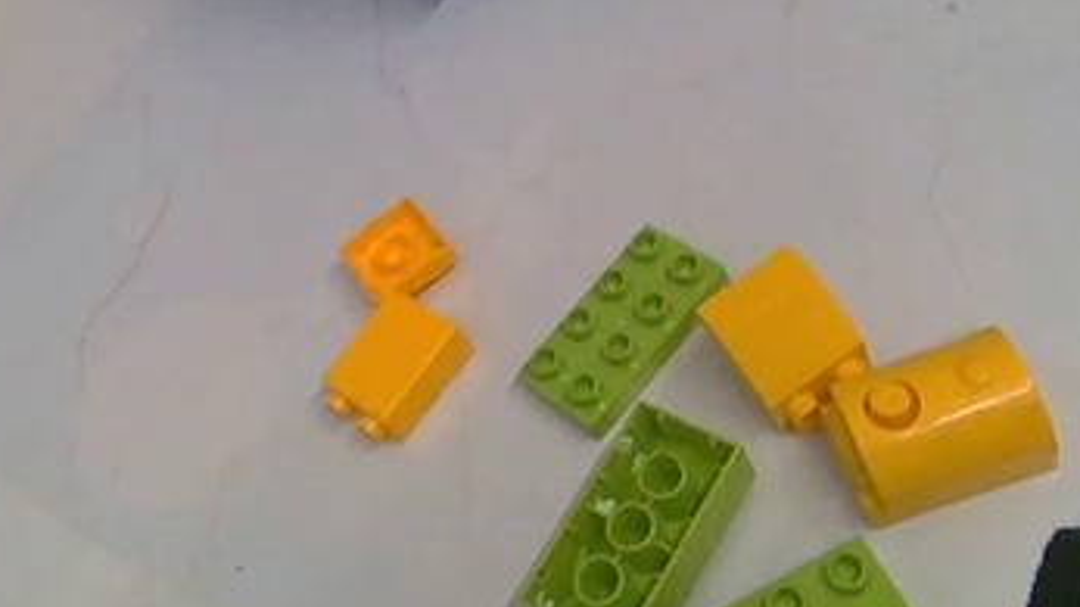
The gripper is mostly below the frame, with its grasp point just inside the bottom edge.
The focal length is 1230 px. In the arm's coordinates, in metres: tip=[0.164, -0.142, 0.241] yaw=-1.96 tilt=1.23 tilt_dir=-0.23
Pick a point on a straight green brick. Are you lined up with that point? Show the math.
Straight green brick: pixel (630, 322)
Spot straight below the gripper: below the image
Offset right in the image ~ -0.031 m
Offset up in the image ~ 0.171 m
Image right, in the arm's axes = (cos(yaw), sin(yaw)) = (cos(-1.96), sin(-1.96)) = (-0.379, -0.925)
Image up, in the arm's axes = (-sin(yaw), cos(yaw)) = (0.925, -0.379)
Move = offset right * image right + offset up * image up = -0.031 * (-0.379, -0.925) + 0.171 * (0.925, -0.379) = (0.170, -0.036) m
Target = tip + move = (0.164, -0.142) + (0.170, -0.036) = (0.334, -0.178) m
Length of the move = sqrt(0.170**2 + (-0.036)**2) = 0.174 m
Lined up (within 0.02 m)? 0.174 >= 0.02, so no
